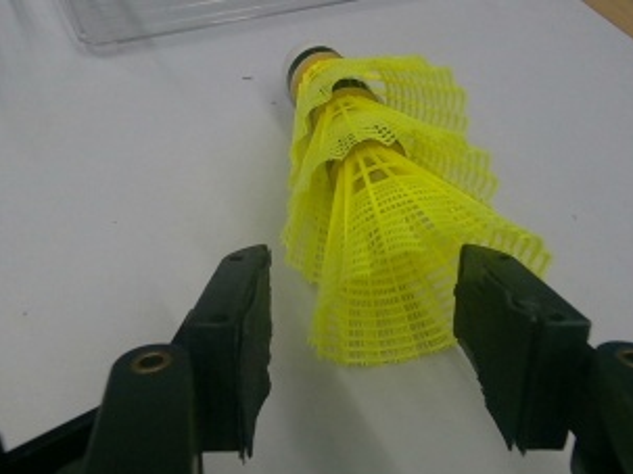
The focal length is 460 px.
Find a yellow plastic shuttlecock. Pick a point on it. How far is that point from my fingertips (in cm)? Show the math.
Where the fingertips would meet: at (361, 276), depth ≈ 11.2 cm
Yellow plastic shuttlecock: at (391, 182), depth ≈ 11.2 cm
Forward = object depth − fingertip depth = 11.2 − 11.2 = 0.0 cm
Right of the fingertips ≈ 0.8 cm
Down from the fingertips ≈ -2.3 cm
Total distance = √(forward² + right² + down²) = √(0.0² + 0.8² + (-2.3)²) = 2.4 cm
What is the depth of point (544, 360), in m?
0.070
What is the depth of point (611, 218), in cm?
19.7
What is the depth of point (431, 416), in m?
0.139
